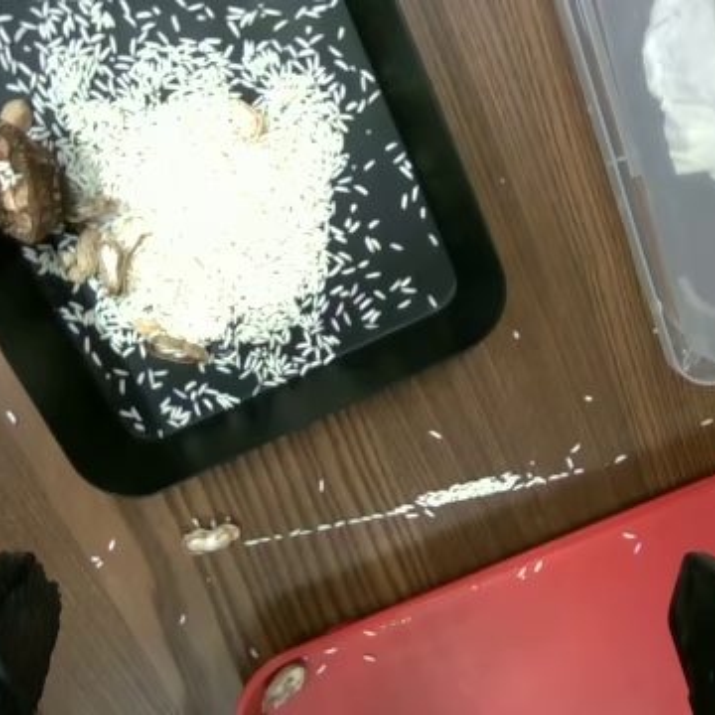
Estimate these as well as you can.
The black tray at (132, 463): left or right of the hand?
left
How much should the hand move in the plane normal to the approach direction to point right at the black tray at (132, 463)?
10.2 cm to the left, then 9.3 cm down
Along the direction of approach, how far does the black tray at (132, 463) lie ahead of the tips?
16.3 cm
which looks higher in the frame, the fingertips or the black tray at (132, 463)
the black tray at (132, 463)
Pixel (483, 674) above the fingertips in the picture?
no
